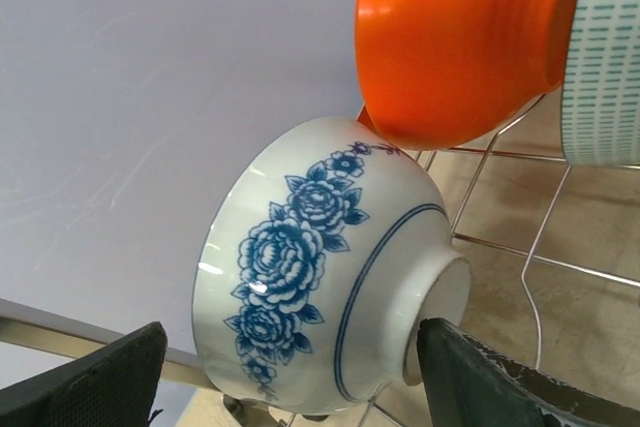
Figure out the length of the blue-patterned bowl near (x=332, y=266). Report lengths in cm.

9.9

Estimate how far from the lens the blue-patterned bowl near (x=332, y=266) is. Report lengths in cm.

12.6

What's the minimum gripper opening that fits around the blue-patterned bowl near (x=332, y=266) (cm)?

7.0

